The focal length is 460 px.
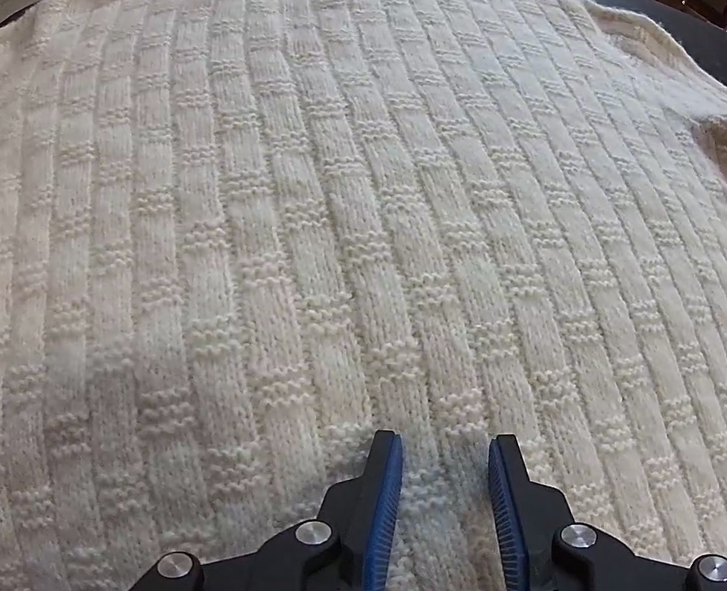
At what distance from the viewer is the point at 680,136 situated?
200 mm

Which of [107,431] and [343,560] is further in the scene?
[107,431]

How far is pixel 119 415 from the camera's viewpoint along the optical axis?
11.1 centimetres

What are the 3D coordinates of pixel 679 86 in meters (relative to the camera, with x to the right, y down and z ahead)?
(0.202, -0.147, 0.230)

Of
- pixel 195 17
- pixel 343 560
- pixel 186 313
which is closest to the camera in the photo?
pixel 343 560

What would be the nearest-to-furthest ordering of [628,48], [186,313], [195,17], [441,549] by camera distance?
[441,549], [186,313], [195,17], [628,48]

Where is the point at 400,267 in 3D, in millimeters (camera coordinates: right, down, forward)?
(11, -8, 141)

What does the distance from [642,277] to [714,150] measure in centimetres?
13.0

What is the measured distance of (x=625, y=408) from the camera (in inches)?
5.01

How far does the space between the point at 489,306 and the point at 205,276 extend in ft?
0.286

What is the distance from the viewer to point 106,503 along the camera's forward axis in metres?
0.100

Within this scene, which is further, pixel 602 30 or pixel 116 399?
pixel 602 30

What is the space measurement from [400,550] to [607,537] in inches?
2.18

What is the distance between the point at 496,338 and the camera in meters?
0.134

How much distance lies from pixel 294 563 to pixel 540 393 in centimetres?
9.1

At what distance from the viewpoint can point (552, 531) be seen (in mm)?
73

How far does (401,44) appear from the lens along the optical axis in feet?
0.646

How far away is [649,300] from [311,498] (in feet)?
0.444

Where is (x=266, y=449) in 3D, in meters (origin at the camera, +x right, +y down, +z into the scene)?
(-0.026, 0.039, 0.112)

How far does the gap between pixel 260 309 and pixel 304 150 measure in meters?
0.064

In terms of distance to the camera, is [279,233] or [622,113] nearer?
[279,233]

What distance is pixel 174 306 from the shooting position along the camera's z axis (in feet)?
0.415

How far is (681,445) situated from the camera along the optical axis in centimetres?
12.2
